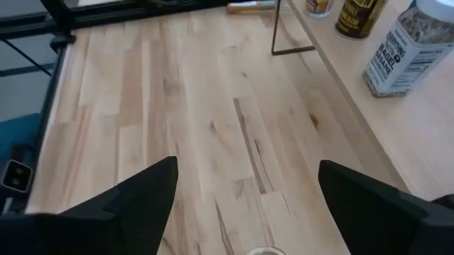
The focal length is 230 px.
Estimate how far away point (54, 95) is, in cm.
48.4
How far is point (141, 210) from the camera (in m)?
0.071
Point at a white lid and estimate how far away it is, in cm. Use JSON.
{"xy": [440, 13], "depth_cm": 18.4}
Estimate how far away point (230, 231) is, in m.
0.331
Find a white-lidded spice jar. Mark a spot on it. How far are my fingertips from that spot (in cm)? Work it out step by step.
Where the fingertips would meet: at (250, 168), depth ≈ 10.9 cm
White-lidded spice jar: at (416, 45), depth ≈ 20.5 cm
Ahead = object depth - fingertip depth = 20.5 - 10.9 = 9.6 cm
Right of the fingertips ≈ 15.9 cm
Down from the fingertips ≈ -9.4 cm
Distance = √(ahead² + right² + down²) = √(9.6² + 15.9² + (-9.4)²) = 20.8 cm
